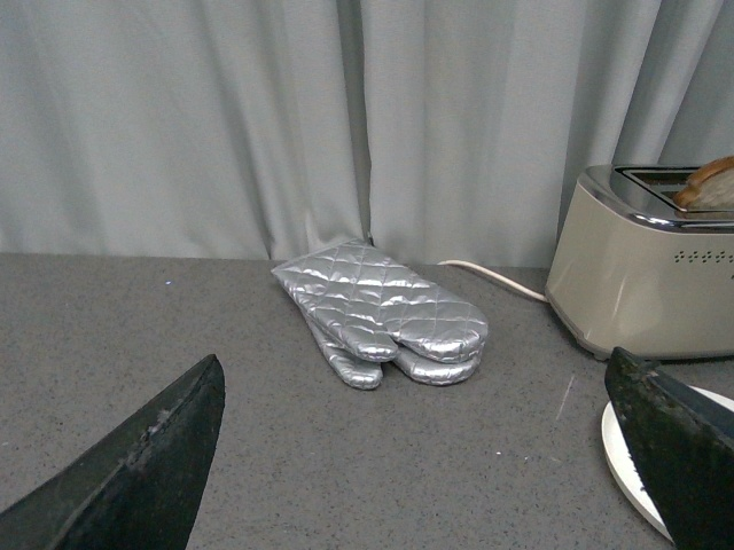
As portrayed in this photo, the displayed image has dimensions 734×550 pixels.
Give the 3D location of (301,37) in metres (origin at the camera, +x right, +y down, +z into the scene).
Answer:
(-0.074, -0.276, 0.513)

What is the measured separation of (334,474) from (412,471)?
0.220 ft

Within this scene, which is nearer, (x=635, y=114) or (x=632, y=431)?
(x=632, y=431)

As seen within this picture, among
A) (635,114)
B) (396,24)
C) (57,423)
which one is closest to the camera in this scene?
(57,423)

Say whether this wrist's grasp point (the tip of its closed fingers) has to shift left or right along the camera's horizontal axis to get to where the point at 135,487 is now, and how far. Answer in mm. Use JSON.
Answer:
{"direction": "left", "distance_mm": 45}

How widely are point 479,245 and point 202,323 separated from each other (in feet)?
1.309

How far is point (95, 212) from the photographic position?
0.649m

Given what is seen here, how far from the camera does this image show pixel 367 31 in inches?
20.07

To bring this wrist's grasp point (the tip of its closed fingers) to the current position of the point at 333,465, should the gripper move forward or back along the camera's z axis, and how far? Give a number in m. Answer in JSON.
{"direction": "forward", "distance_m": 0.294}

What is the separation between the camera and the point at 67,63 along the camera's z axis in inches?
21.29

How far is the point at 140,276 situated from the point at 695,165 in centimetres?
73.2

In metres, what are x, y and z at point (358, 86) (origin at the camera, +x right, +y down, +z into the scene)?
(-0.010, -0.241, 0.563)

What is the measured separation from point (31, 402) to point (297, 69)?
45.1cm

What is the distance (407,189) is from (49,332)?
0.474m

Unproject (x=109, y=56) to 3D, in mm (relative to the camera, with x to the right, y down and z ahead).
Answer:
(-303, -266, 535)

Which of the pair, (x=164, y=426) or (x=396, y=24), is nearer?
(x=164, y=426)

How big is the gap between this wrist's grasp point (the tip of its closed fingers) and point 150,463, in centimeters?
5.5

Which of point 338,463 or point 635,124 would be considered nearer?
point 338,463

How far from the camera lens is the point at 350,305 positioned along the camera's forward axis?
0.542 meters

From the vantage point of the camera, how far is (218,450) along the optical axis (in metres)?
0.405

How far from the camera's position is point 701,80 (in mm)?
559

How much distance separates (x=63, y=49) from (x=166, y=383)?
16.16 inches

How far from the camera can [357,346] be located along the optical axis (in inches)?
18.30

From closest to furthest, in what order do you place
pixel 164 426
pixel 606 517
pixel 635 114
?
pixel 164 426
pixel 606 517
pixel 635 114

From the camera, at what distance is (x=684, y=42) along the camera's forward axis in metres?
0.520

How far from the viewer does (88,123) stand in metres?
0.578

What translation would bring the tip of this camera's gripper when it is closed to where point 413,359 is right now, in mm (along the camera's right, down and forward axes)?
(39, 63, 383)
